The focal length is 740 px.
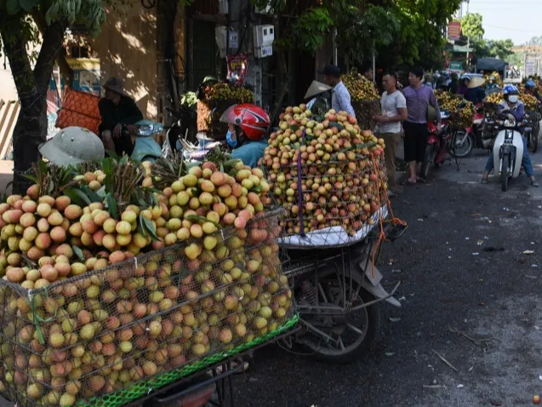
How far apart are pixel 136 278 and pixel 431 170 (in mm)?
11852

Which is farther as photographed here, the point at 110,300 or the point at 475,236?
the point at 475,236

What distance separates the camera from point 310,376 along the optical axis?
4.98 meters

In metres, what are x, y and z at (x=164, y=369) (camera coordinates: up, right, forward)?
(-0.65, -0.42, 2.94)

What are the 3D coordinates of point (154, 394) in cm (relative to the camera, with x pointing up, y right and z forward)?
(-74, -45, 293)

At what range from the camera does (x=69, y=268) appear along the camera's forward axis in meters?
2.74

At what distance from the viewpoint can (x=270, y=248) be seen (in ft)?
10.9

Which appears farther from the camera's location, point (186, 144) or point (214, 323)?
point (186, 144)

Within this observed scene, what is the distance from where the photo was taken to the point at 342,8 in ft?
46.8

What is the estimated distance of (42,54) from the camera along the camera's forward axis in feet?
26.8

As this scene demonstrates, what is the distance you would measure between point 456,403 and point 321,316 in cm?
106

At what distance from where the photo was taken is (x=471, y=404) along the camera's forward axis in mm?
4552

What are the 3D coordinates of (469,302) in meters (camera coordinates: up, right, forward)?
(-0.86, 1.73, 6.38)

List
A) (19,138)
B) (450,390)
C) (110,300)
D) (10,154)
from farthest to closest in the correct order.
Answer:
(10,154)
(19,138)
(450,390)
(110,300)

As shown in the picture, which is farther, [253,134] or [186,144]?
[186,144]

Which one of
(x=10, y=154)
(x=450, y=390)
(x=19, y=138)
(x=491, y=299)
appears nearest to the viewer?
(x=450, y=390)

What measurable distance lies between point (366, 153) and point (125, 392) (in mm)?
2644

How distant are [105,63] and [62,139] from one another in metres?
7.79

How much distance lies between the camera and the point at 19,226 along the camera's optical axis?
2904mm

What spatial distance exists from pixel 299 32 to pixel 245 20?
117 centimetres

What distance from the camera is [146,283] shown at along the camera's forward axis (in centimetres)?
289

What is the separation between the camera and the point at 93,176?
3.26 m

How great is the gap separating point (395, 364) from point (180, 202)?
2.65m
